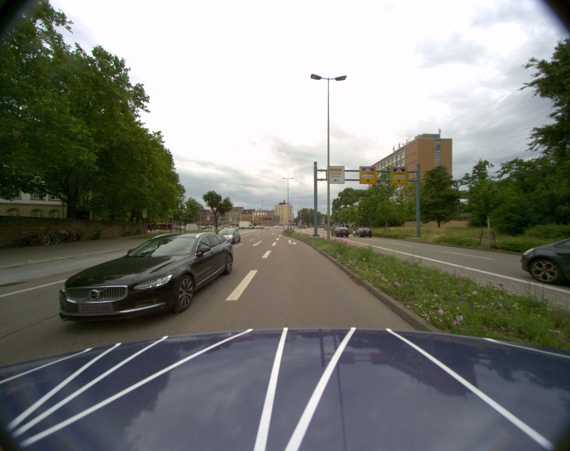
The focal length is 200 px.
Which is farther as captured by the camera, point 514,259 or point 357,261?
point 514,259

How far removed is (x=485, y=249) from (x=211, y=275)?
17.1 meters

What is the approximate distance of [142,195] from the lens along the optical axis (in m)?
23.8

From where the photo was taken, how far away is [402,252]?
12038mm

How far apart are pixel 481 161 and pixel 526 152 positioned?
19644mm

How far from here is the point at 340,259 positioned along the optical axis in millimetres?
8619

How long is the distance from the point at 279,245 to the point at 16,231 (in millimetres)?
18578

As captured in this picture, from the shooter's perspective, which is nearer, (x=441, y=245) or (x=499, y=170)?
(x=441, y=245)

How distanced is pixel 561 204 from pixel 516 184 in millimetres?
3739

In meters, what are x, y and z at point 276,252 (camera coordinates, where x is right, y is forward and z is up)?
(-0.59, 12.97, -1.58)

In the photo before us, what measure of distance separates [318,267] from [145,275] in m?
5.78

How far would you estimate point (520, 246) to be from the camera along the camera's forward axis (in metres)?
10.9

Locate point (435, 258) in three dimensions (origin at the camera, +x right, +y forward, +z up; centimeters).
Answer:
(754, 1014, -154)

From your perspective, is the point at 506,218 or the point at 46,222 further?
the point at 506,218

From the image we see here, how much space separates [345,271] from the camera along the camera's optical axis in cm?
661

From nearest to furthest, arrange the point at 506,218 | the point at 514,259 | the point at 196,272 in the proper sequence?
the point at 196,272
the point at 514,259
the point at 506,218

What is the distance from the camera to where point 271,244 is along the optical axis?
694 inches

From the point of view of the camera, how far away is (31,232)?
15069 mm

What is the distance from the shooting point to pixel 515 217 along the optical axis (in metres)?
19.4

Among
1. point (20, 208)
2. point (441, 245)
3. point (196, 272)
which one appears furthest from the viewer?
point (20, 208)

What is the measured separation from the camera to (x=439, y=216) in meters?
32.1

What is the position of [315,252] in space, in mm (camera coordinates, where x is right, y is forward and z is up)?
(1791, 12326, -1515)

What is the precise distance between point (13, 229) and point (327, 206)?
71.9 feet
